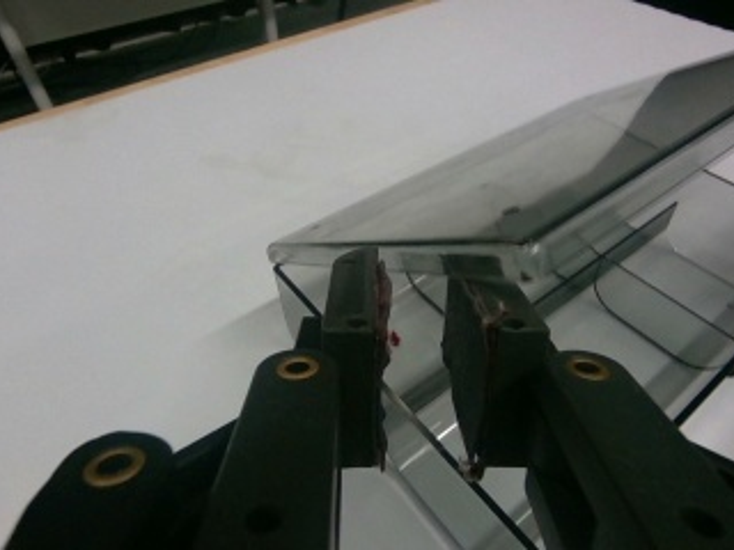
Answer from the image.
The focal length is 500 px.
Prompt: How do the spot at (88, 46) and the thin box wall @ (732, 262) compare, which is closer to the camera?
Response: the thin box wall @ (732, 262)

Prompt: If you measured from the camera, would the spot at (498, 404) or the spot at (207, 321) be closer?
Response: the spot at (498, 404)

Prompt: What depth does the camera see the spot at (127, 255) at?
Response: 25.0 centimetres

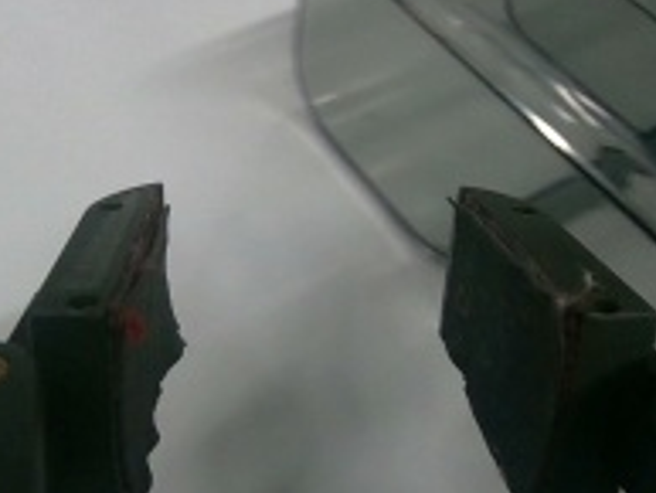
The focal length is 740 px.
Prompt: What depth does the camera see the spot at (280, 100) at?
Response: 16.8 centimetres

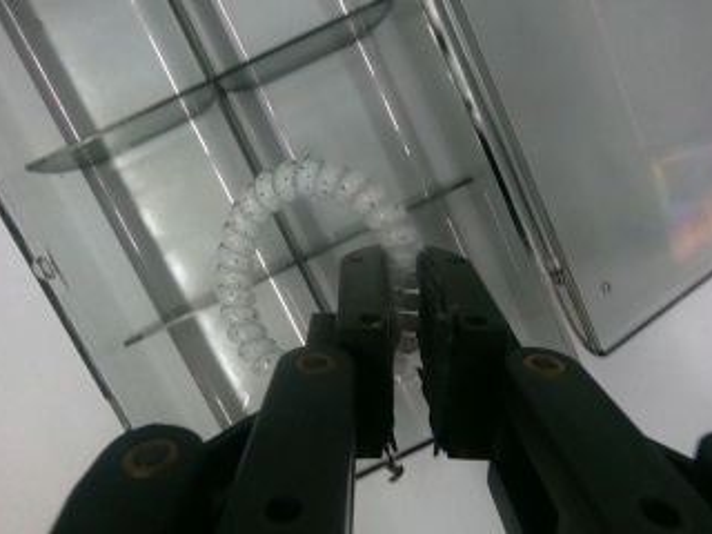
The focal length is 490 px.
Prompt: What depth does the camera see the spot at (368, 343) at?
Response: 7.8 centimetres

